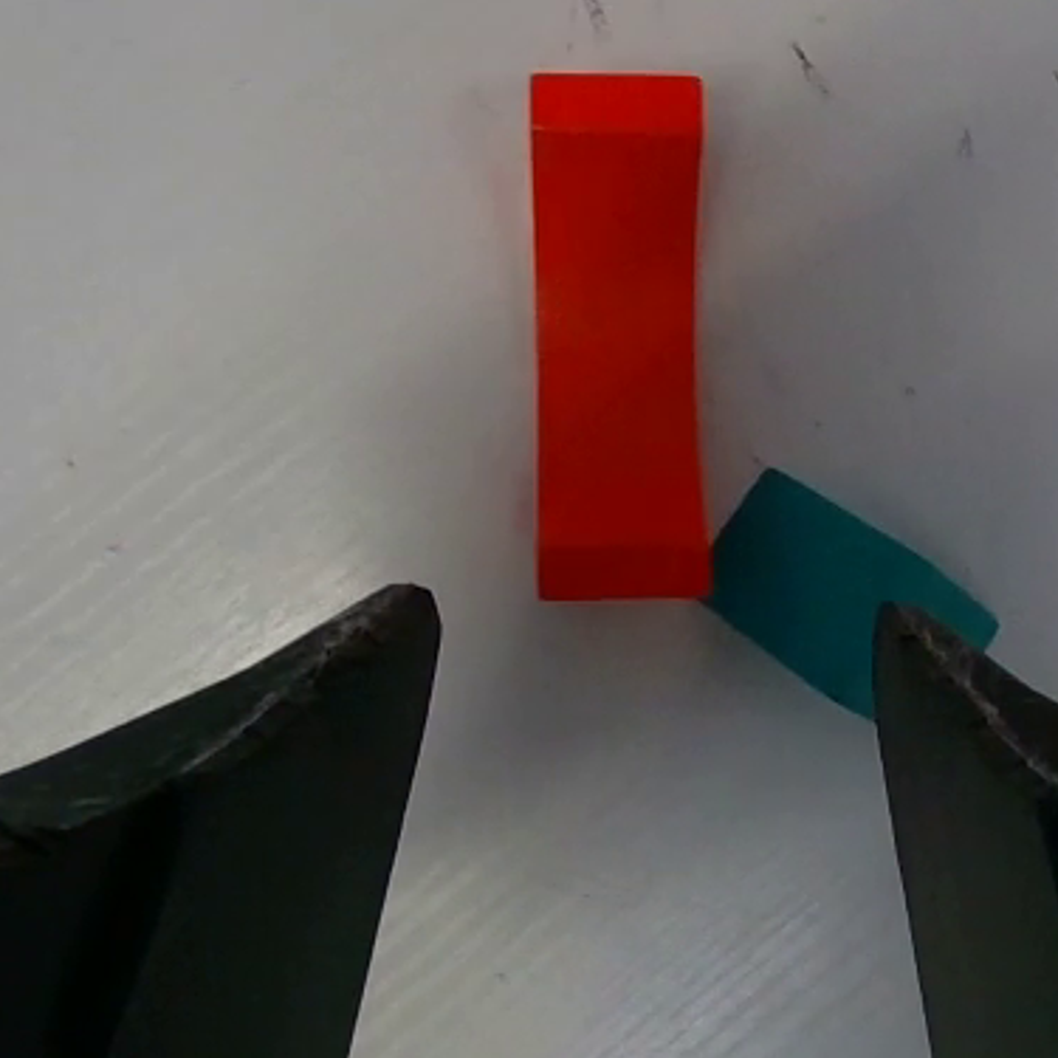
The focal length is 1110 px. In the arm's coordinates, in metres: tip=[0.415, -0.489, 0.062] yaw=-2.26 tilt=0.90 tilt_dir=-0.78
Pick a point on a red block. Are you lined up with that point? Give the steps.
Red block: pixel (619, 136)
Where the gripper would land if lowered straight down: (637, 609)
Error right in the image ≈ -0.004 m
Error up in the image ≈ 0.071 m
Image right, in the arm's axes = (cos(yaw), sin(yaw)) = (cos(-2.26), sin(-2.26)) = (-0.636, -0.772)
Image up, in the arm's axes = (-sin(yaw), cos(yaw)) = (0.772, -0.636)
Move = error right × image right + error up × image up = -0.004 × (-0.636, -0.772) + 0.071 × (0.772, -0.636) = (0.057, -0.042) m
Goal = tip + move = (0.415, -0.489) + (0.057, -0.042) = (0.472, -0.531) m
Distance to move = √(0.057² + (-0.042)²) = 0.071 m
Lined up (within 0.02 m)? 0.071 ≥ 0.02, so no
